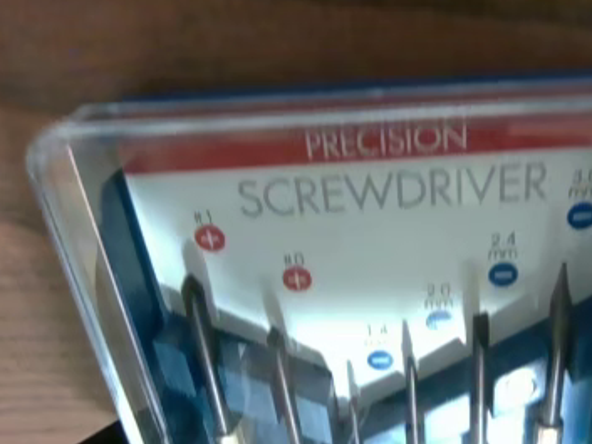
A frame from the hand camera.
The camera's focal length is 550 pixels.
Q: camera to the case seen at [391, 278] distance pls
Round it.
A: The distance between the lens and the case seen at [391, 278] is 7 centimetres.
